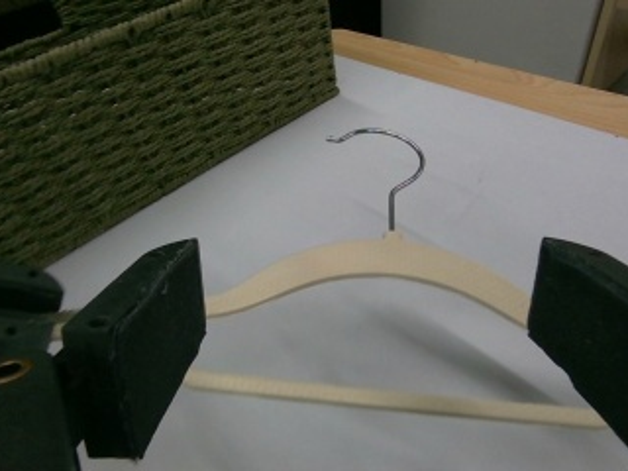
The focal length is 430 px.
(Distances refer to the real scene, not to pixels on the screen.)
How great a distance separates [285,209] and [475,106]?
7.35 inches

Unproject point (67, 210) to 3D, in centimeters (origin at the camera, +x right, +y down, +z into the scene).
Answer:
(-16.6, -1.7, 29.2)

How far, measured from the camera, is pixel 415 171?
0.306 meters

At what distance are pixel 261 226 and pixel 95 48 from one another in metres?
0.147

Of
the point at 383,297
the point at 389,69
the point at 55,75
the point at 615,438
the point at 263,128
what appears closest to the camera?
the point at 615,438

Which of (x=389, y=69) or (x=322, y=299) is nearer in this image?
(x=322, y=299)

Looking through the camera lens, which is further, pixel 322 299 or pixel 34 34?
pixel 34 34

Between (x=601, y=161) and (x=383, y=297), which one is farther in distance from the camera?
(x=601, y=161)

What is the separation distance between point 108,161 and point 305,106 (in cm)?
17.2

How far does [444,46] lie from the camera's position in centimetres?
143.0

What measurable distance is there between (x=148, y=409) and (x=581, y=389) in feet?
0.271

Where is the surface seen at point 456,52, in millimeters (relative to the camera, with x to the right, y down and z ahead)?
(481, -619, 1416)

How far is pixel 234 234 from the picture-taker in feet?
0.956

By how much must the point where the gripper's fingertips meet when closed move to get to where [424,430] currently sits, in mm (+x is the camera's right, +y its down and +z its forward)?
(34, 77, 67)

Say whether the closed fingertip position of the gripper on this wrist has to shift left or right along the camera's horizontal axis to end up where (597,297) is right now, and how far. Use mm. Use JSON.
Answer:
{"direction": "right", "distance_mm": 40}

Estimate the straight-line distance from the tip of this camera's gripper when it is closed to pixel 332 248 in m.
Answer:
0.063

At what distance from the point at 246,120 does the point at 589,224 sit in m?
0.255

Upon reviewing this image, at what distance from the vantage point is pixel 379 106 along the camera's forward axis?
377 mm

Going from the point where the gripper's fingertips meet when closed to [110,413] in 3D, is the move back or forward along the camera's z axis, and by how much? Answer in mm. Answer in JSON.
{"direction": "back", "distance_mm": 45}

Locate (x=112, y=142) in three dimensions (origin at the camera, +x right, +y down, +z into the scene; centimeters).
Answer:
(-13.5, -6.3, 29.1)

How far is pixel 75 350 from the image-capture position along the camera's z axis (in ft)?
0.210

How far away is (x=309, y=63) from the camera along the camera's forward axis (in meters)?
0.363

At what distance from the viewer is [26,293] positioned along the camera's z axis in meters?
0.140

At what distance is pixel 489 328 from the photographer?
0.682ft

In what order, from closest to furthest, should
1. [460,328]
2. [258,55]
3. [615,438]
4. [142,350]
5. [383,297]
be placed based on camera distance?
[142,350] → [615,438] → [460,328] → [383,297] → [258,55]

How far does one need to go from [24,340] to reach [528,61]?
150.8 cm

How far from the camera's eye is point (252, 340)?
22.9cm
